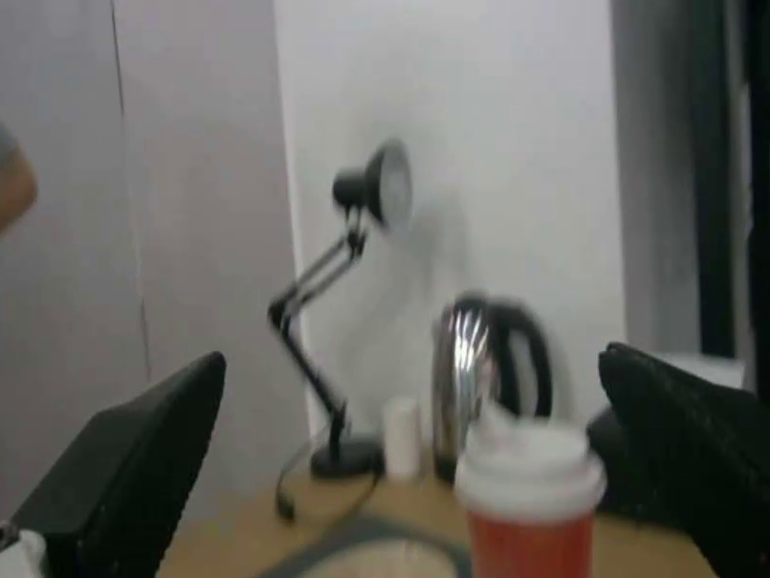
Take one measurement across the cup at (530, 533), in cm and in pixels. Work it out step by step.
True size ≈ 6.8 cm
Edges: (470, 533), (591, 533)
Apparent size = 591 - 470 = 121 px
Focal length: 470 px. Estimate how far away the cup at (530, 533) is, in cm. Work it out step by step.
Distance = focal length × true size / apparent size = 470 × 6.8 / 121 = 26.4 cm
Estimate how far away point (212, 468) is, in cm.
120.7
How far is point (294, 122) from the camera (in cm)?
120.5
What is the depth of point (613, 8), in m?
0.67
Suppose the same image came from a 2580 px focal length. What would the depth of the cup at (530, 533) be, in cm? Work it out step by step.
Distance = focal length × true size / apparent size = 2580 × 6.8 / 121 = 145.0 cm
